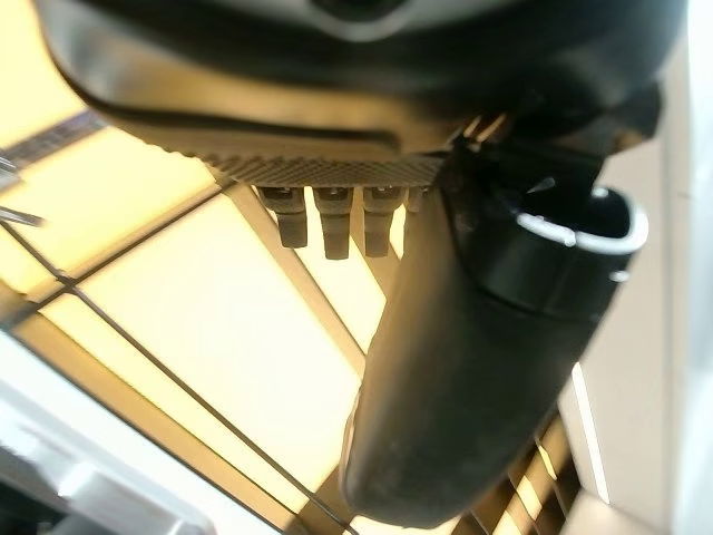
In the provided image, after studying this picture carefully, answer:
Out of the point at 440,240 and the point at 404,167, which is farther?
the point at 404,167

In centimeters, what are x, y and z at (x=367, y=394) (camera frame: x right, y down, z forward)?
(-0.1, 2.6, 7.9)

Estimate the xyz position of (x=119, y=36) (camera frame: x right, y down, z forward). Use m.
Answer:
(-0.032, -0.031, 0.043)

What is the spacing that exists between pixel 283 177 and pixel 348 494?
0.274ft

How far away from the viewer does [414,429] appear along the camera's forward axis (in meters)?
0.070

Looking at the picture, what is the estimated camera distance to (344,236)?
15.0cm

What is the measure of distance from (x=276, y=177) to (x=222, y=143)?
21 mm

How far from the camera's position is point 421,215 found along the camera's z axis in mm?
60

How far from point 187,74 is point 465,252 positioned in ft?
0.151

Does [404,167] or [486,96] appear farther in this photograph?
[404,167]

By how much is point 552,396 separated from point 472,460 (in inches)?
0.89

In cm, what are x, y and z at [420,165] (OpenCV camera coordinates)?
(1.1, -2.6, 7.6)

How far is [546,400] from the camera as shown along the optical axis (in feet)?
0.200

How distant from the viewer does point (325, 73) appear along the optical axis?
4.6cm

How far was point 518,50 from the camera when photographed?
0.042 metres

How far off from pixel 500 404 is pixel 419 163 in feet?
0.170

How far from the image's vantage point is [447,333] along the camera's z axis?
5.7 cm

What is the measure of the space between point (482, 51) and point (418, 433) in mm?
65

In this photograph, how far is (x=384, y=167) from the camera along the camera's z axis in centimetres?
7.7

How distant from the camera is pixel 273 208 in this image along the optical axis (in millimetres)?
121
